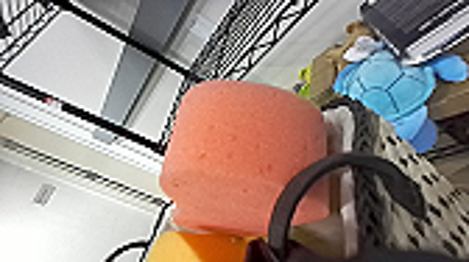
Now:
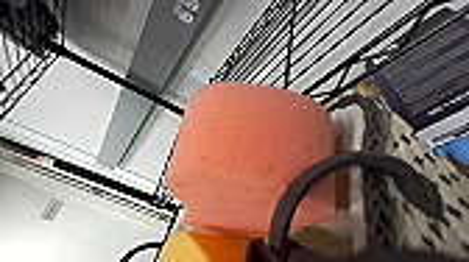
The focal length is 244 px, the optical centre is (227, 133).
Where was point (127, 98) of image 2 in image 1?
[130, 57]
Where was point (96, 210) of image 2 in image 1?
[88, 195]
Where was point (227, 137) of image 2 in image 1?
moved
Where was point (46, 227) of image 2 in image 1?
[37, 212]
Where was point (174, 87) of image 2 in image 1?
[177, 45]
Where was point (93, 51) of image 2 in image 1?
[97, 9]
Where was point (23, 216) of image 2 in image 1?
[13, 199]
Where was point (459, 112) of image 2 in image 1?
[445, 20]
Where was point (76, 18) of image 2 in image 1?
out of view
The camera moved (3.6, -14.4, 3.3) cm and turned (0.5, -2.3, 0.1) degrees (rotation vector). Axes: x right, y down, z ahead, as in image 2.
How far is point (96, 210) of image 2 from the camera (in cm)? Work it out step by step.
Match in image 1: (88, 195)
Lens distortion: small
With the camera's turn undone = (88, 195) rotated by (-0.5, 2.3, -0.1) degrees = (101, 196)
Shift in y = 196 - 210 = -14 px
Pixels from centre = 196 - 133 = 63 px
Depth = (focal length × move down - pixels from centre × move ahead) / shift = (244 × (-14.4) - 63 × 3.3) / (-14) = (-3513.6 - 207.9) / (-14) = -3721.5 / (-14) = 265.8 cm
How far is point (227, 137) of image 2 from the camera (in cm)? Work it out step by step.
Match in image 1: it moved, so can't triangulate
Estimated depth ≈ 12.6 cm
